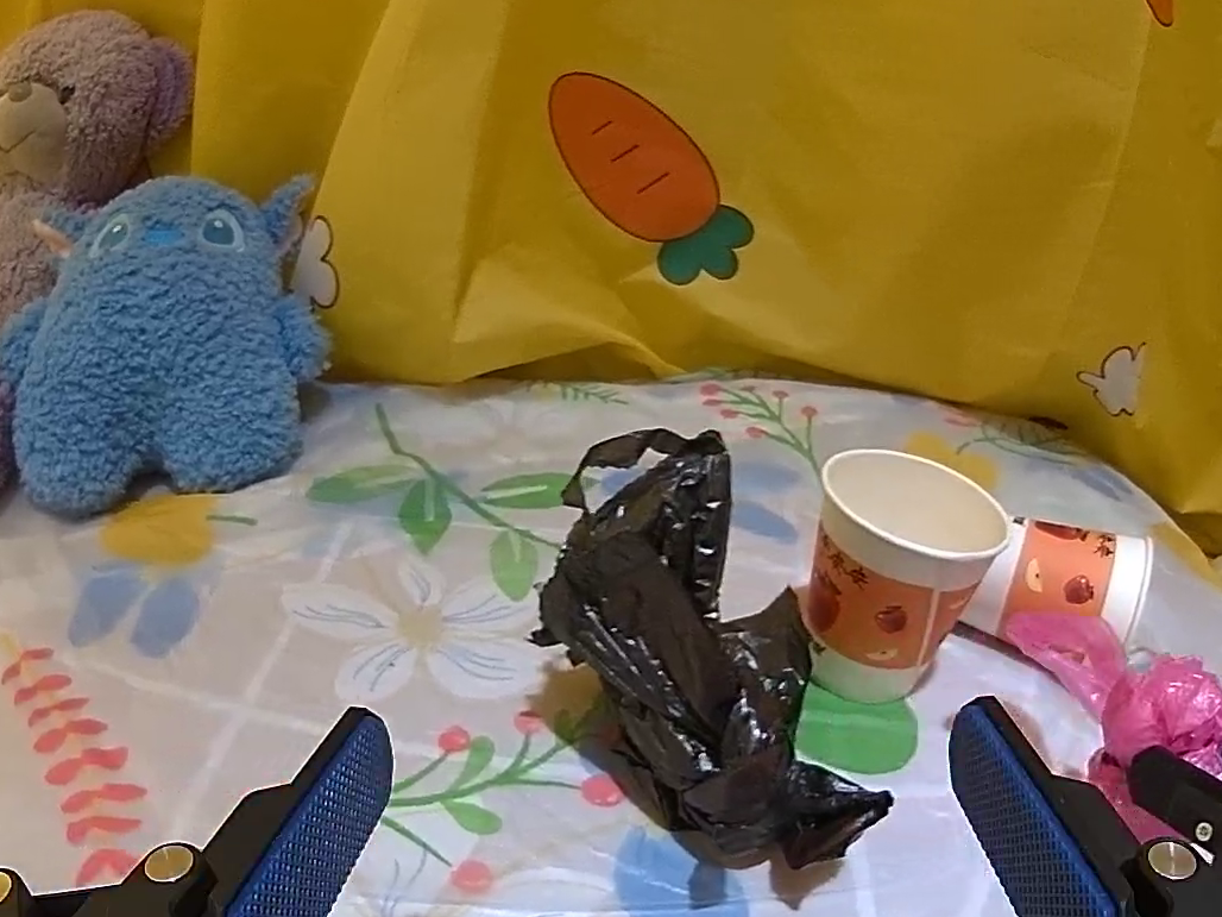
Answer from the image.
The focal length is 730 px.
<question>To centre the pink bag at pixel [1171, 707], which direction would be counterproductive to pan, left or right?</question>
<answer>left</answer>
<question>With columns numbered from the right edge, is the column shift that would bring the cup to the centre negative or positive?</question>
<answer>positive</answer>
